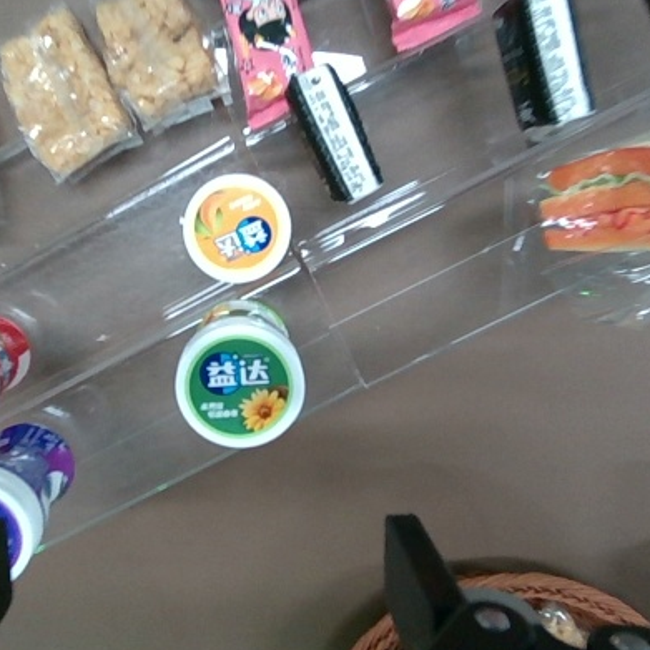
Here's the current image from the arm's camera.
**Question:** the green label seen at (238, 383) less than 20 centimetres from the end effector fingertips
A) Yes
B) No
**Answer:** A

